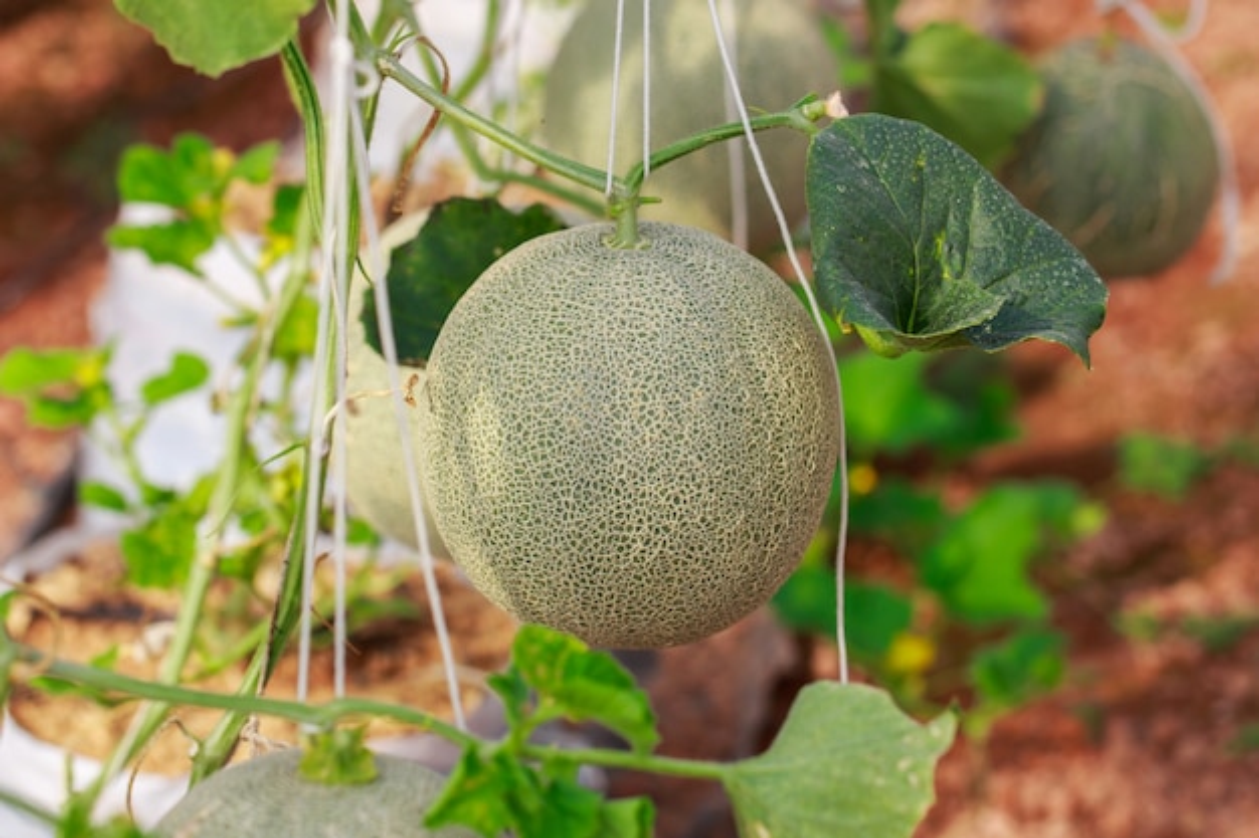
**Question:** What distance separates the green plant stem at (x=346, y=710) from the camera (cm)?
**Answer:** Approx. 72.2 cm.

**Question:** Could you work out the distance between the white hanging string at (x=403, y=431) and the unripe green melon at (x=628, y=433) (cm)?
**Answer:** Approx. 8.3 cm.

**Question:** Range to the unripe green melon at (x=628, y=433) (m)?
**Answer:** Approx. 0.782 m.

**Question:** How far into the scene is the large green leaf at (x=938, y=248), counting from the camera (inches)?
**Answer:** Approx. 32.1 in.

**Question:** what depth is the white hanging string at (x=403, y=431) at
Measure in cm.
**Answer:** Approx. 74.3 cm.

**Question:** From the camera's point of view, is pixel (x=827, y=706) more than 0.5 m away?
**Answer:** Yes.

